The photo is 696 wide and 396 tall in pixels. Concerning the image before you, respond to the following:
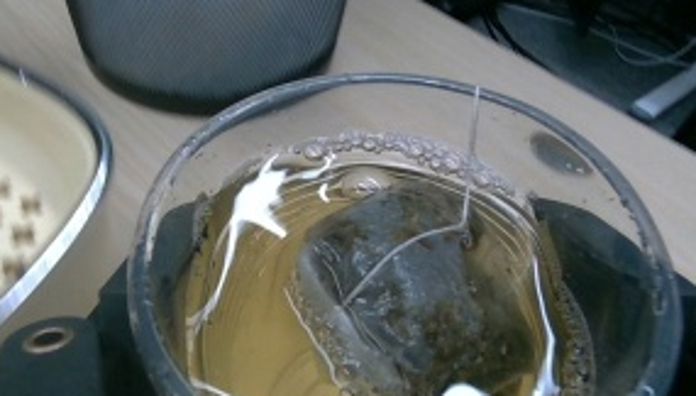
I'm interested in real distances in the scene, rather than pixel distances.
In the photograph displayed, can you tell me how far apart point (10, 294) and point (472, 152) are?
108 millimetres

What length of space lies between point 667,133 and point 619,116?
1272 millimetres

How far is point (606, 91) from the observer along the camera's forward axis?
1.619 meters

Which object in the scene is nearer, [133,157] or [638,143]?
[133,157]

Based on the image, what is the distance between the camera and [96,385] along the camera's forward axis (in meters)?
0.058

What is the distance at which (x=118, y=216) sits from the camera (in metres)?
0.281

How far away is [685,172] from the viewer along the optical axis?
1.259 feet

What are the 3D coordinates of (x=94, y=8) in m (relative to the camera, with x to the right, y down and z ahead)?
(-0.155, -0.115, 0.315)

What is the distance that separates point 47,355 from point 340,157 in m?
0.089

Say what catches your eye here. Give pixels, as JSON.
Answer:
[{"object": "clear glass cup", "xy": [406, 282]}, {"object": "tea bag", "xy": [406, 314]}]

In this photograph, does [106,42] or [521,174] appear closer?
[521,174]

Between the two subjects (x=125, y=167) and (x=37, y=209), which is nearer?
(x=37, y=209)

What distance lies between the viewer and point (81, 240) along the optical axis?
120 millimetres

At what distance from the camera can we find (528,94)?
42.4 cm

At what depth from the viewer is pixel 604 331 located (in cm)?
9.2

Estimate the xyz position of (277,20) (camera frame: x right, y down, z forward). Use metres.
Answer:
(-0.043, -0.106, 0.316)

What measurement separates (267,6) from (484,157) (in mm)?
215

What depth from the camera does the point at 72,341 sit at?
0.065 metres
